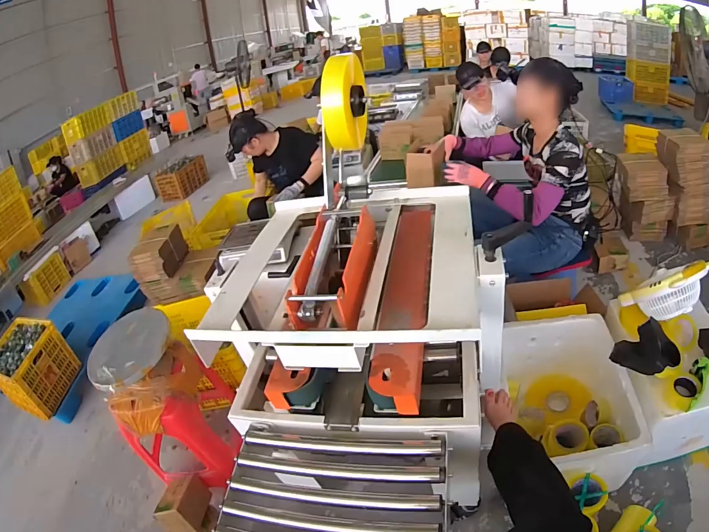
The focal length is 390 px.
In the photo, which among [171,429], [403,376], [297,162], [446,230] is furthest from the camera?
[297,162]

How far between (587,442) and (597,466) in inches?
4.87

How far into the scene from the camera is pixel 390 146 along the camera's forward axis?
2.368 meters

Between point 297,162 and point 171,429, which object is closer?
point 171,429

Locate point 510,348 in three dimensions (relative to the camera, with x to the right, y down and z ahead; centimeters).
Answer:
(51.1, 27.6, 120.8)

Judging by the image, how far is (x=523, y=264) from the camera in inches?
55.78

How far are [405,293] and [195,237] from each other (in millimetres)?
1811

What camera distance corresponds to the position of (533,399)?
1.147 m

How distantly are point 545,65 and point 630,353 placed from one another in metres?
1.099

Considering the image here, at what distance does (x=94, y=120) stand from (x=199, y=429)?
19.106ft

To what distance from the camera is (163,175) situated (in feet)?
14.699

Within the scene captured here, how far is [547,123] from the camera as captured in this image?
126.5 cm

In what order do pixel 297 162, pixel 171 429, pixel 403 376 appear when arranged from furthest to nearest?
pixel 297 162 > pixel 171 429 > pixel 403 376

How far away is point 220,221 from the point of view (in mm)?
2471

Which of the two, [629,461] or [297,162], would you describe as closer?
[629,461]

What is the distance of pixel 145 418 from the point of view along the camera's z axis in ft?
3.264

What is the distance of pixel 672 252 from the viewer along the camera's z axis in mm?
1782

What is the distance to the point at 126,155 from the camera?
16.588 ft

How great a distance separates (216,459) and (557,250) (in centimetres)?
147.5

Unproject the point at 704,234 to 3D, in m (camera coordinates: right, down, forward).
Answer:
(2.141, -0.222, 1.717)

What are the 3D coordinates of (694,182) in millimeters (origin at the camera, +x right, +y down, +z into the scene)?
(1809, -484, 1505)

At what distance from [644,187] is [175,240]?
99.59 inches
